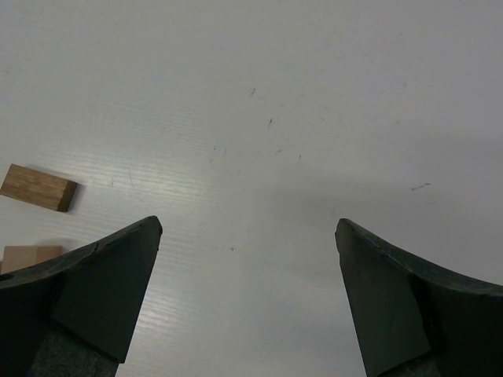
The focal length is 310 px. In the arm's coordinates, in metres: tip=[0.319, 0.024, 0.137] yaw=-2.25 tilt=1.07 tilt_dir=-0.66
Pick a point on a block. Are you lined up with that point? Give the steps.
Block: pixel (32, 186)
Where the gripper would land, going straight down: (259, 235)
Gap right in the picture: about -0.205 m
Gap up in the picture: about 0.042 m
Picture right, in the arm's axes = (cos(yaw), sin(yaw)) = (cos(-2.25), sin(-2.25)) = (-0.628, -0.778)
Picture up, in the arm's axes = (-sin(yaw), cos(yaw)) = (0.778, -0.628)
Move = gap right * picture right + gap up * picture up = -0.205 * (-0.628, -0.778) + 0.042 * (0.778, -0.628) = (0.161, 0.133) m
Target = tip + move = (0.319, 0.024) + (0.161, 0.133) = (0.480, 0.157) m
Distance to move = sqrt(0.161^2 + 0.133^2) = 0.209 m
Lined up (within 0.02 m)? 0.209 >= 0.02, so no
